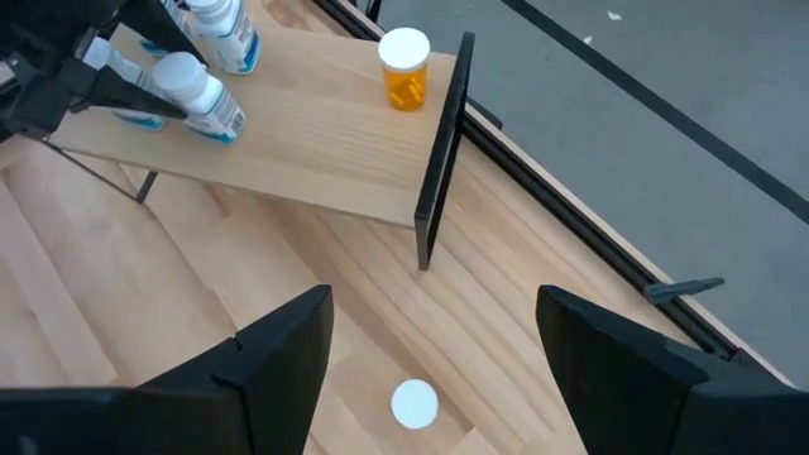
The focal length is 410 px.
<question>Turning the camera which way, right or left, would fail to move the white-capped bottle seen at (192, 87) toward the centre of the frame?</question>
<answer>right</answer>
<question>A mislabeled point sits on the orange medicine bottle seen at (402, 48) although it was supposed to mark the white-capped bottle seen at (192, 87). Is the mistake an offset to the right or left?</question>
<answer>right</answer>
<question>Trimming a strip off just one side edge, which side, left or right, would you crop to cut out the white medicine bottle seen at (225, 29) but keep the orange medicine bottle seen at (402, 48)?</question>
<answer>left</answer>
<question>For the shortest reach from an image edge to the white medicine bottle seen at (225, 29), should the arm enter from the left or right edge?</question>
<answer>left</answer>
